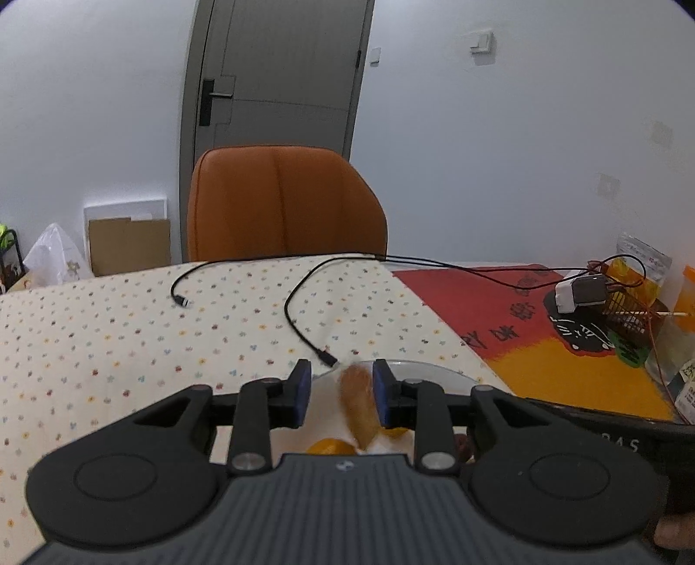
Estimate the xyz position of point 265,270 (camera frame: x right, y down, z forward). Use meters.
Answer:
(-0.112, -0.029, 0.450)

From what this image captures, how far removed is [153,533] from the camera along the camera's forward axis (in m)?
0.034

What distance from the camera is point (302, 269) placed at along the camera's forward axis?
469mm

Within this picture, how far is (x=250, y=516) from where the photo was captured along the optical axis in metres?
0.043

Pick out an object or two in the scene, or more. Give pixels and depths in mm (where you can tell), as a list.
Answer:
- blurred orange-brown oblong fruit (356, 404)
- charger block (580, 293): 455 mm
- red-and-yellow mat (542, 360): 360 mm
- dark basket (629, 317)
- orange chair (282, 204): 641 mm

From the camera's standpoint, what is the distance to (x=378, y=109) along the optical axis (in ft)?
4.468

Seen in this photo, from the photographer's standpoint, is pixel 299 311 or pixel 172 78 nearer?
pixel 299 311

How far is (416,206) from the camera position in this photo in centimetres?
122.7

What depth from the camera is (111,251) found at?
4.175ft

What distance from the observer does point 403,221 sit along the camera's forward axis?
131.9 centimetres

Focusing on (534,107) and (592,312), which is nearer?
(592,312)

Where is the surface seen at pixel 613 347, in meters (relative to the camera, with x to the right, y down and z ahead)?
(0.469, 0.098, 0.413)

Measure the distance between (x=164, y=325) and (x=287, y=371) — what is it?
0.150 meters

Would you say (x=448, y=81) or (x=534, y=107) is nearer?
(x=534, y=107)

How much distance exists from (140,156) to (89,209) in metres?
0.361

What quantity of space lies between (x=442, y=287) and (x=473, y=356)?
17.4 centimetres

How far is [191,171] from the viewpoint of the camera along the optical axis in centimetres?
134.5

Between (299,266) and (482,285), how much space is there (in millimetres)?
307
